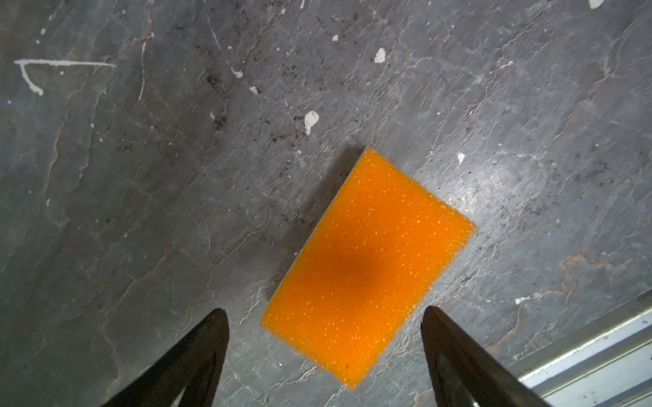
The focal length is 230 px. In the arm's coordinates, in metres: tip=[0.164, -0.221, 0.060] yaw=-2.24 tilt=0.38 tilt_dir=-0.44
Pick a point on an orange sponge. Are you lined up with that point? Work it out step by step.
Orange sponge: at (370, 260)
Where the gripper would land: (329, 285)
Error right in the image ≈ 0.022 m
Error up in the image ≈ 0.014 m
Image right, in the arm's axes = (cos(yaw), sin(yaw)) = (cos(-2.24), sin(-2.24)) = (-0.620, -0.784)
Image up, in the arm's axes = (-sin(yaw), cos(yaw)) = (0.784, -0.620)
Move = error right × image right + error up × image up = 0.022 × (-0.620, -0.784) + 0.014 × (0.784, -0.620) = (-0.003, -0.026) m
Goal = tip + move = (0.164, -0.221) + (-0.003, -0.026) = (0.161, -0.247) m
Length of the move = √((-0.003)² + (-0.026)²) = 0.026 m
Lined up (within 0.02 m)? 0.026 ≥ 0.02, so no
